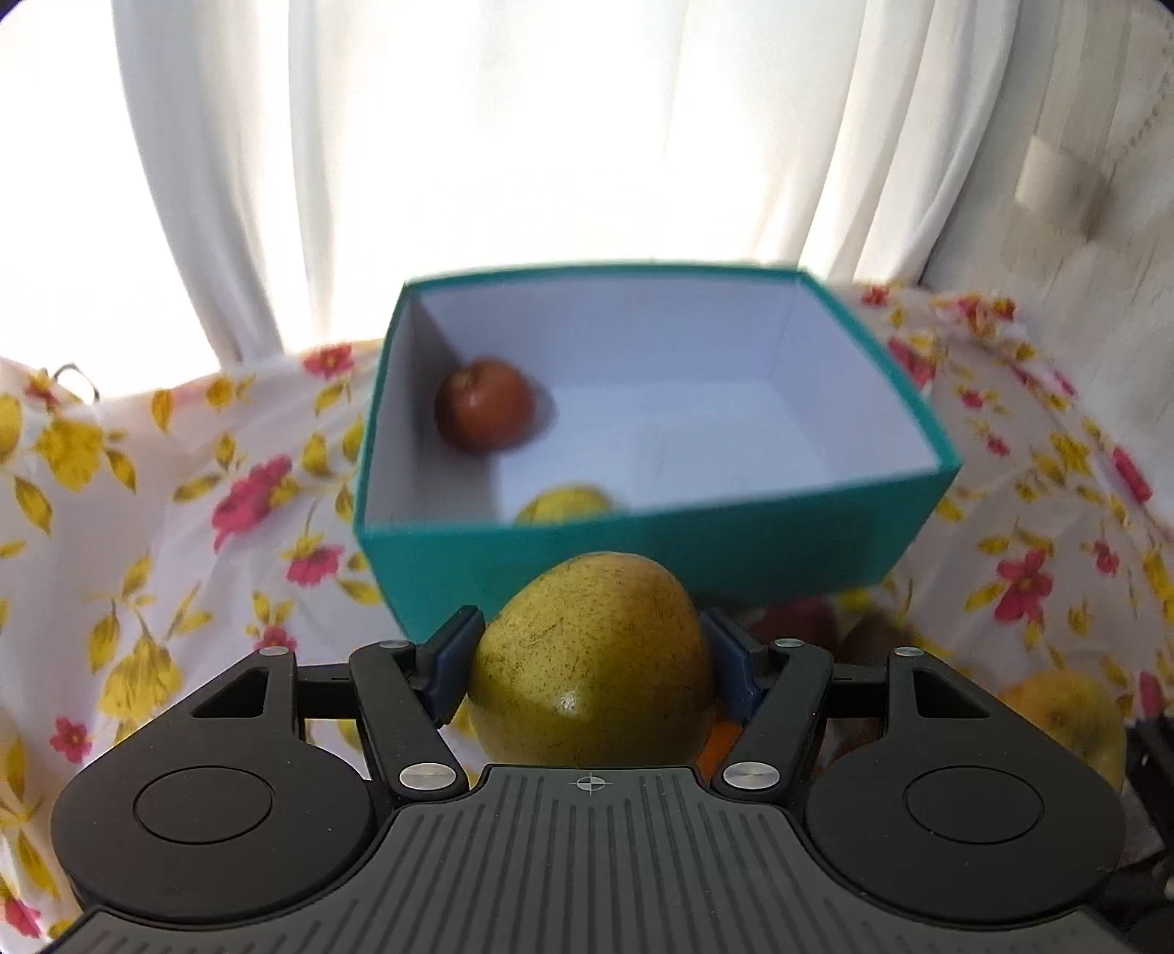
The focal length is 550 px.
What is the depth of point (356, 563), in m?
0.311
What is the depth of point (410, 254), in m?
0.407
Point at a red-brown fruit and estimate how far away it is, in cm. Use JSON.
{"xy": [483, 402], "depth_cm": 34.6}
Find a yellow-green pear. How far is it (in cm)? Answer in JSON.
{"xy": [594, 661], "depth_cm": 10.1}
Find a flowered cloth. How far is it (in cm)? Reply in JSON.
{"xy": [183, 514], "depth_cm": 32.6}
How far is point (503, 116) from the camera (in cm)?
34.3
